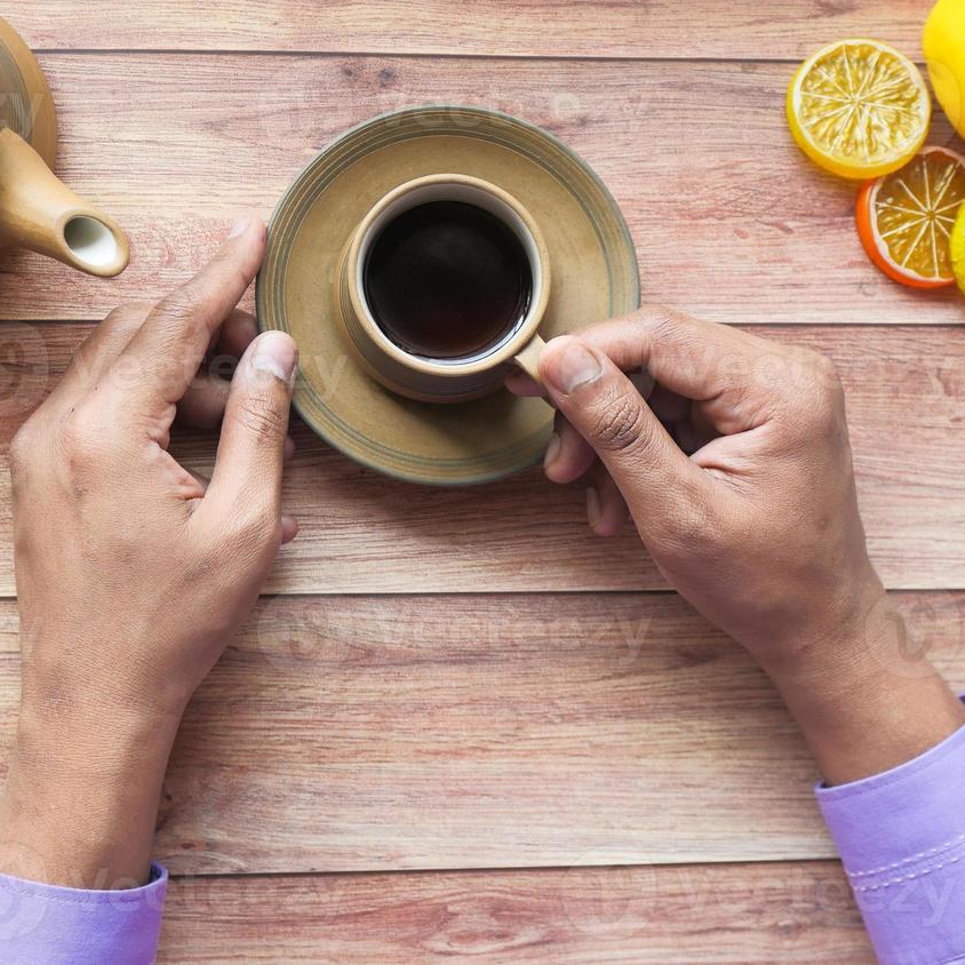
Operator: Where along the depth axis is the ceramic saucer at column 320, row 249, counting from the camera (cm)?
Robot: 46.9
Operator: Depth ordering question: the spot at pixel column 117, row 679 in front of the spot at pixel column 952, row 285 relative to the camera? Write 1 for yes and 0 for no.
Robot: 1
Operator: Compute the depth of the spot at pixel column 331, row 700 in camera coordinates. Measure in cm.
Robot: 50.0
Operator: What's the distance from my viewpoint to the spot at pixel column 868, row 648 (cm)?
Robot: 47.9
